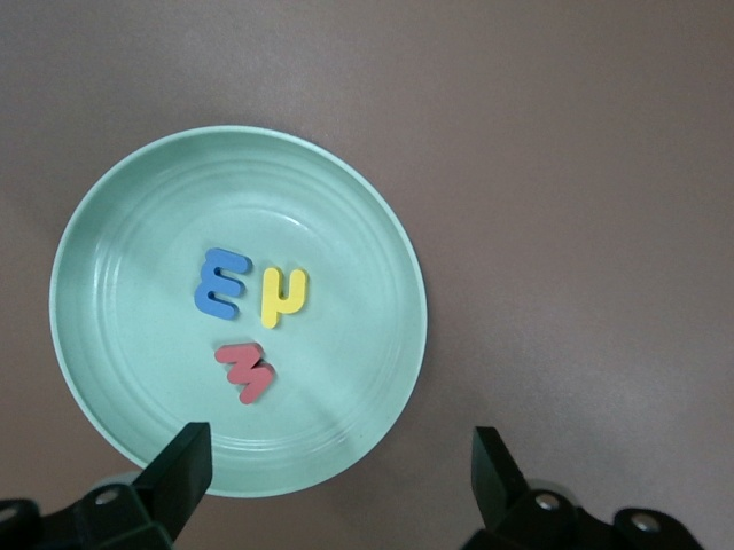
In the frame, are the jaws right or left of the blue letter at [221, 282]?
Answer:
right
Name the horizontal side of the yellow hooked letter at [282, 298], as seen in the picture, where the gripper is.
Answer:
right
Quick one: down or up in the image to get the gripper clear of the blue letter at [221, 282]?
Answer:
down
